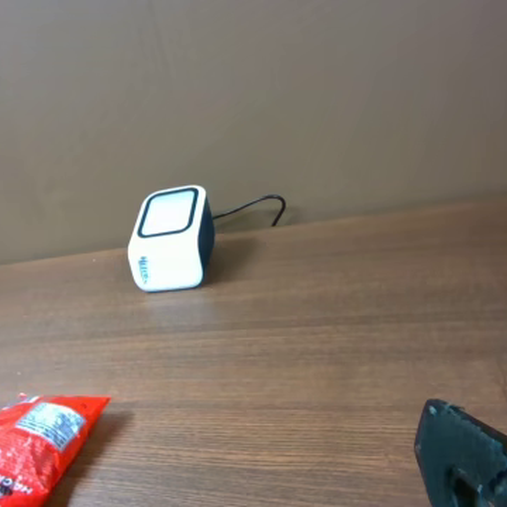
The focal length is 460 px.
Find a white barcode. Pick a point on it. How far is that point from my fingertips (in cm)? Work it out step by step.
Where the fingertips would meet: pixel (196, 420), depth ≈ 9.5 cm
White barcode: pixel (49, 421), depth ≈ 33.7 cm
Ahead = object depth - fingertip depth = 33.7 - 9.5 = 24.2 cm
Right of the fingertips ≈ -10.9 cm
Down from the fingertips ≈ 9.1 cm
Straight-line distance = √(ahead² + right² + down²) = √(24.2² + (-10.9)² + 9.1²) = 28.1 cm
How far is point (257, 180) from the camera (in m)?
0.617
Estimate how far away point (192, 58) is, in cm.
56.1
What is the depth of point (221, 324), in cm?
45.4
